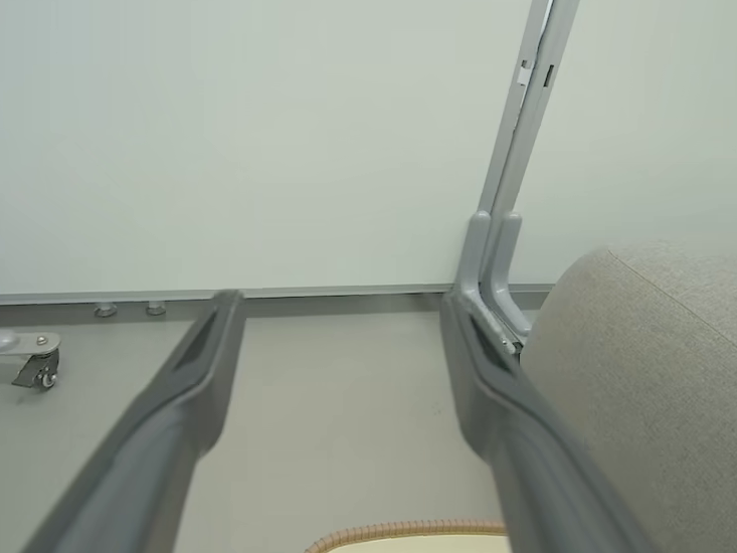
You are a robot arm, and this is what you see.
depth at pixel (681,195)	103 centimetres
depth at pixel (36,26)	59 centimetres
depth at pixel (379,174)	83 centimetres
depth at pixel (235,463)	65 centimetres
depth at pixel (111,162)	70 centimetres
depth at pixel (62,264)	75 centimetres
